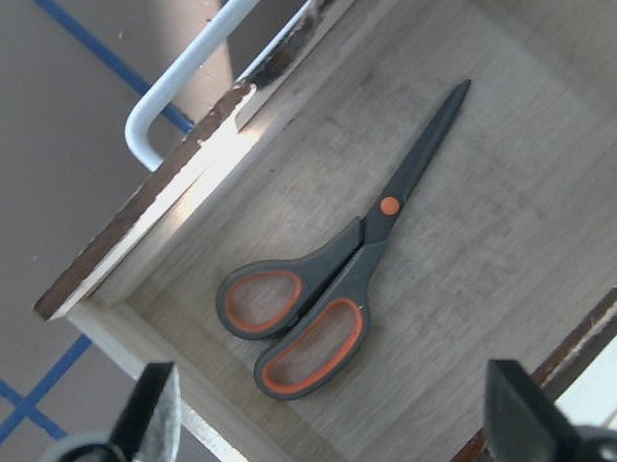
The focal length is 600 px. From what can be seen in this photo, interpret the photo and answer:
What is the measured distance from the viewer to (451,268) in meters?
0.333

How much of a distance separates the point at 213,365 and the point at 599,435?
0.245 meters

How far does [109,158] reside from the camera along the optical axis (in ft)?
1.251

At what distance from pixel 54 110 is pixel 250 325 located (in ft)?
0.617

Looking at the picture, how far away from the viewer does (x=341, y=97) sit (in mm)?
330

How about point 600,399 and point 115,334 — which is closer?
point 600,399

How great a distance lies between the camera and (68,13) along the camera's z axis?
0.369 meters

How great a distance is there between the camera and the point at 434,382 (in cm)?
33.3

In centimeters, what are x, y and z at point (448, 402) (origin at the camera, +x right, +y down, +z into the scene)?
(7.7, 9.5, 33.4)

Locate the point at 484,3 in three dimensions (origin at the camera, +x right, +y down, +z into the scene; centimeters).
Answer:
(9.5, -12.4, 32.7)

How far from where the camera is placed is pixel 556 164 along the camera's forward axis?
33.1 centimetres

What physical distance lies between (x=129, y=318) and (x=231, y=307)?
0.054 metres

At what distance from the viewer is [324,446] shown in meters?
0.329

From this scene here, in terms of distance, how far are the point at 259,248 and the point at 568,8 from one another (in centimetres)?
20.8

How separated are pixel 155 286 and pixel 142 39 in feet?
0.528

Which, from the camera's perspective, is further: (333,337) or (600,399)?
(333,337)

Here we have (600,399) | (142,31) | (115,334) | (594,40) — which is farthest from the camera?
(142,31)

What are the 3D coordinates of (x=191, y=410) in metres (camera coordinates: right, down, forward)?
(-0.058, 0.089, 0.294)

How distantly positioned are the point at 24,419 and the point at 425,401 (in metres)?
0.267

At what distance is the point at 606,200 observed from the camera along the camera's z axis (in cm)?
33.3

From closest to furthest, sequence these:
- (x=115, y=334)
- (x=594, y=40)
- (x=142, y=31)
1. (x=115, y=334)
2. (x=594, y=40)
3. (x=142, y=31)

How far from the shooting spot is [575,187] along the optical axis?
0.332 m

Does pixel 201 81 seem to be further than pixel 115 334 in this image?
Yes
